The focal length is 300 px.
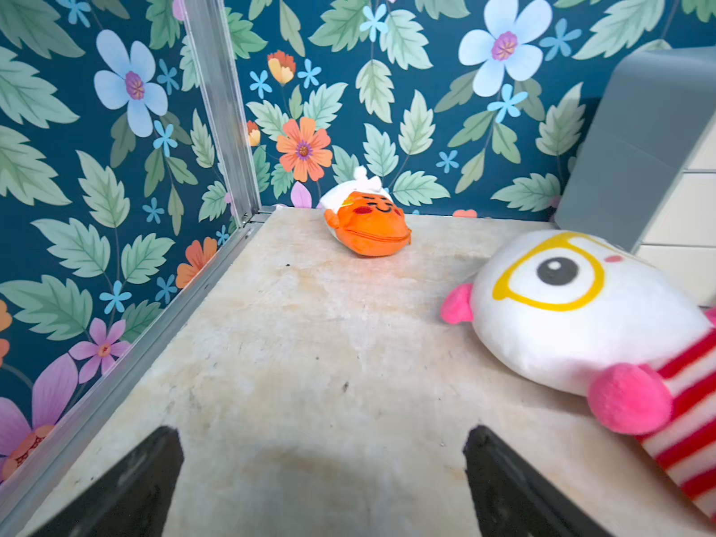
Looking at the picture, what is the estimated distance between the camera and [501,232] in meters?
0.403

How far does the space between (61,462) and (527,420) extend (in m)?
0.328

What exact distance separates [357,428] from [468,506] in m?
0.071

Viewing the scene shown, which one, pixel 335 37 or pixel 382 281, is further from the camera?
pixel 335 37

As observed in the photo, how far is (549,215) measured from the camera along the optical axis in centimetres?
42.3

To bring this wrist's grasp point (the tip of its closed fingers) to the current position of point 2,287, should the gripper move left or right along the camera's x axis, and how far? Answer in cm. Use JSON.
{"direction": "left", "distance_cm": 26.0}

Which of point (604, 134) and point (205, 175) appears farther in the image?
point (205, 175)

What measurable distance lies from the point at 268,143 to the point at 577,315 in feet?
1.378

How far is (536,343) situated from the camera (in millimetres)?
188

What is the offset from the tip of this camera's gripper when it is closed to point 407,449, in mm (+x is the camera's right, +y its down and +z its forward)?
(39, 55, 97)

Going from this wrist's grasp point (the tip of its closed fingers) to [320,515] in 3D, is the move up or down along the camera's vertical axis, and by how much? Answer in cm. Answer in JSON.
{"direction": "down", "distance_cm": 7.6}

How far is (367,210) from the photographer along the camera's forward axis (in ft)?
1.049

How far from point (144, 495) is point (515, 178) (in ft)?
1.480

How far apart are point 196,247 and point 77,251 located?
0.499ft

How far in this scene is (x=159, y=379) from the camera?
23.0 cm

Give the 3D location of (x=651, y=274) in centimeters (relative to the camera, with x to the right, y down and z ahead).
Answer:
(15.9, 0.3, 18.2)

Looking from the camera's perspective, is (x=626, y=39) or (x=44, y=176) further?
(x=626, y=39)

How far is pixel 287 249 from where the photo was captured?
1.262 feet

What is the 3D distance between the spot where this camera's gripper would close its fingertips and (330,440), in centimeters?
11.4

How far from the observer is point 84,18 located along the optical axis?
0.783 feet

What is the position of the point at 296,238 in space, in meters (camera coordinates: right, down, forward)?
(-0.087, -0.038, 0.408)

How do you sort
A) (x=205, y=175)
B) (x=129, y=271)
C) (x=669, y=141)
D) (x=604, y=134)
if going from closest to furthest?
(x=669, y=141) → (x=129, y=271) → (x=604, y=134) → (x=205, y=175)

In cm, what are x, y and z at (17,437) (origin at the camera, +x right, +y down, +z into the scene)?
(-27.6, 12.9, 21.6)

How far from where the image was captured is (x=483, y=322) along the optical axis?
220mm

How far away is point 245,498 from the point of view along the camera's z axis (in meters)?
0.168

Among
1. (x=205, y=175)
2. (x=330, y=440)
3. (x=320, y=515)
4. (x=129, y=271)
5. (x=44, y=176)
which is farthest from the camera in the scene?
(x=205, y=175)
